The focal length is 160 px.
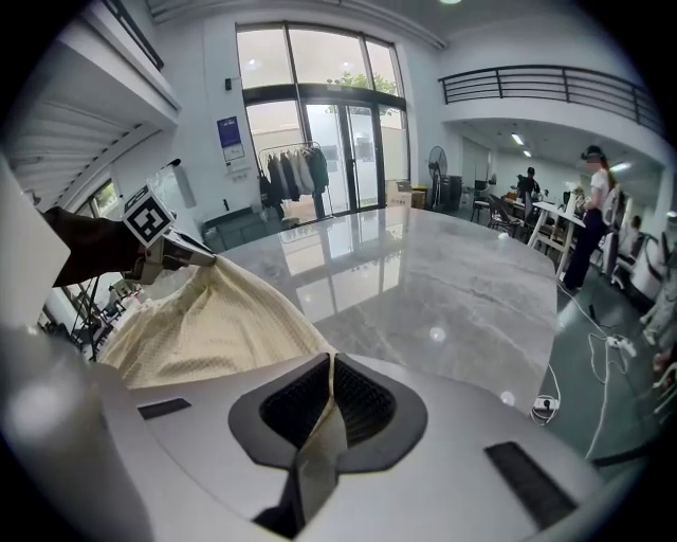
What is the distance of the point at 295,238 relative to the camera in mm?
483

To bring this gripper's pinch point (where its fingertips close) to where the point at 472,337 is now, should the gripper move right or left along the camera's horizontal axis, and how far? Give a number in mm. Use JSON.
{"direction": "right", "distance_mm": 162}

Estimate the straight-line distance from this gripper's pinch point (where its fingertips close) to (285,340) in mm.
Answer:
95

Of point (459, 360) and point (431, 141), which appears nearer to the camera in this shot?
point (459, 360)

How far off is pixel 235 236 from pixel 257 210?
62.8cm

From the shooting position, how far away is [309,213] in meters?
3.039

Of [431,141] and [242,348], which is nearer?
[242,348]

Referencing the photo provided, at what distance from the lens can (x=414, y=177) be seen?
335.0cm

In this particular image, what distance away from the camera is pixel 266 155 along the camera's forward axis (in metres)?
1.997

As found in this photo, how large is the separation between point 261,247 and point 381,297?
0.402 m

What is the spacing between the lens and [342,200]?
124.66 inches

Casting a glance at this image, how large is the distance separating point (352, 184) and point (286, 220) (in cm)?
157.8

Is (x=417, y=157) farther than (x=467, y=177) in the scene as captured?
No

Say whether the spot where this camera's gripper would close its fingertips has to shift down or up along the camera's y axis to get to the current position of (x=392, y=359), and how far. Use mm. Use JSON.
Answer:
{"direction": "down", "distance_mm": 27}

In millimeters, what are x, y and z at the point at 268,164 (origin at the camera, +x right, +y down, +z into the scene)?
(-976, -1695, 2001)

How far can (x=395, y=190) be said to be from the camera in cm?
307.2

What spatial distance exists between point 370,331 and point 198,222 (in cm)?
254.6

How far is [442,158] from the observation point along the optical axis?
241.9 cm

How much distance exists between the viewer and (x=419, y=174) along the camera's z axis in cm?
320.3

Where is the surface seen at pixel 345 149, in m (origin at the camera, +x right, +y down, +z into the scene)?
(0.232, -2.502, 2.629)

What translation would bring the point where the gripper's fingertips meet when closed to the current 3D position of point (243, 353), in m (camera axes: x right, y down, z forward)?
(-0.103, 0.040, 0.065)

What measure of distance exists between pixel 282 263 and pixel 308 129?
316.2 centimetres

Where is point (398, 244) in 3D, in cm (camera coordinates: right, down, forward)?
(15.1, -7.9, 35.4)

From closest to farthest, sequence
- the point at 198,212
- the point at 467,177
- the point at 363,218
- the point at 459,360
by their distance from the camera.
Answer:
1. the point at 459,360
2. the point at 363,218
3. the point at 198,212
4. the point at 467,177

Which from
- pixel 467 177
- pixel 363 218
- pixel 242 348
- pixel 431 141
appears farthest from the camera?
pixel 467 177

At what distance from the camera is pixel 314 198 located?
9.499 feet

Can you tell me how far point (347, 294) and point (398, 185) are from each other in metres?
3.630
